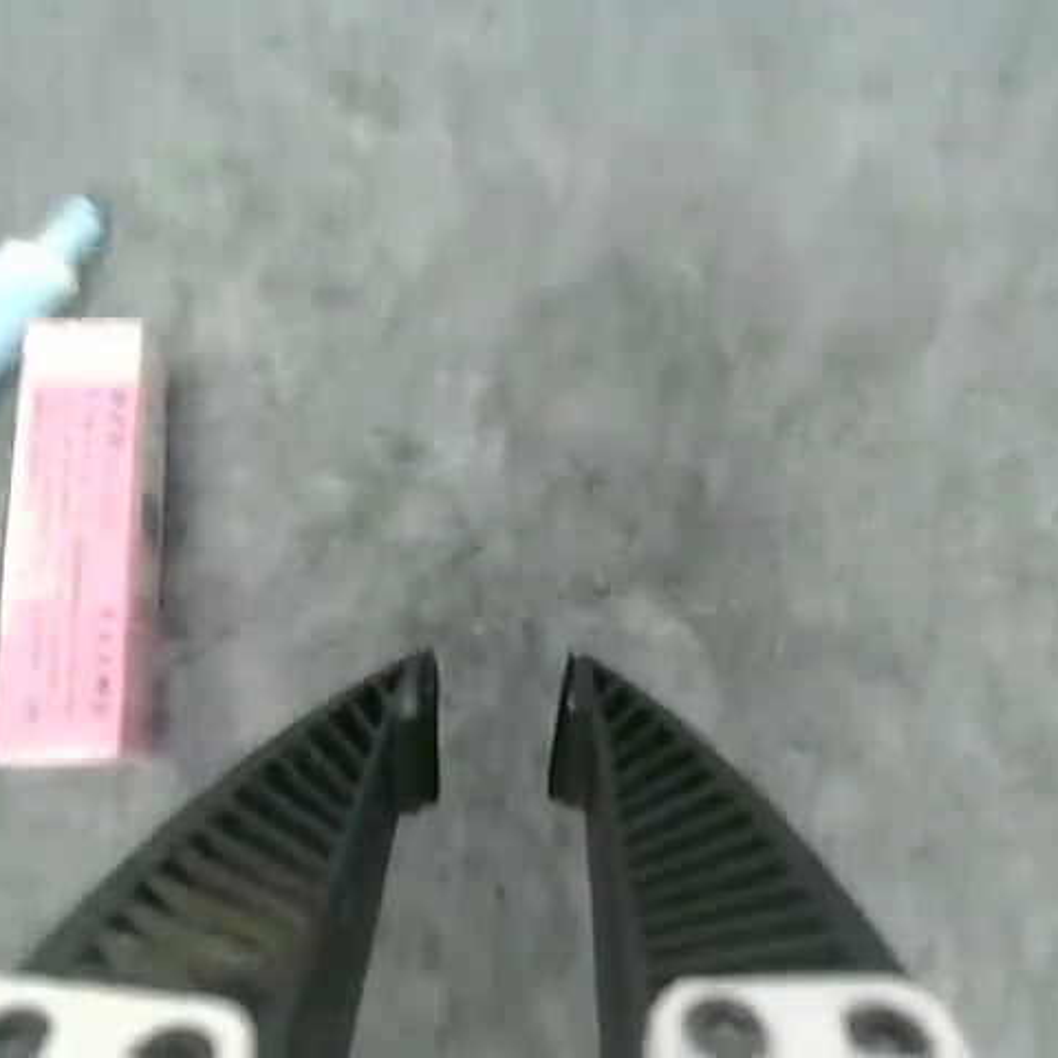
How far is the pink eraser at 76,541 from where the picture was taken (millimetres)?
about 129 millimetres

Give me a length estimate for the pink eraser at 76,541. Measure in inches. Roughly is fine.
about 2 inches

